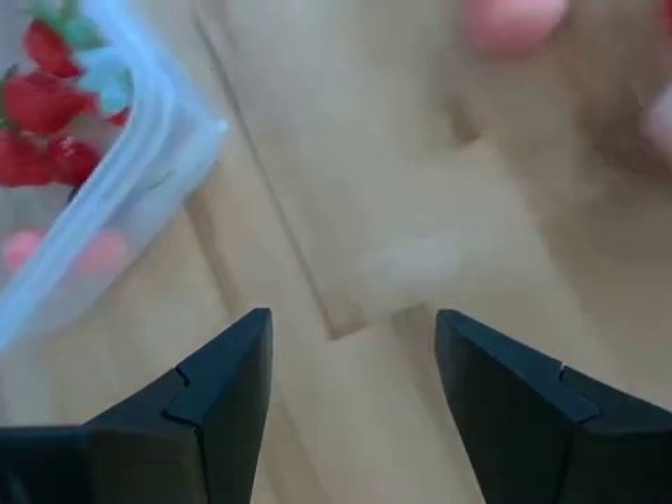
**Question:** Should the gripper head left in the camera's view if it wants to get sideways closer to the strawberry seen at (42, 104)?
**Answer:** yes

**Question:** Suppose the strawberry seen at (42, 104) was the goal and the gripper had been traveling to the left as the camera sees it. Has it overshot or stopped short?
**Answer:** stopped short

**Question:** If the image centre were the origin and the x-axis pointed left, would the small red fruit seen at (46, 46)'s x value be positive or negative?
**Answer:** positive

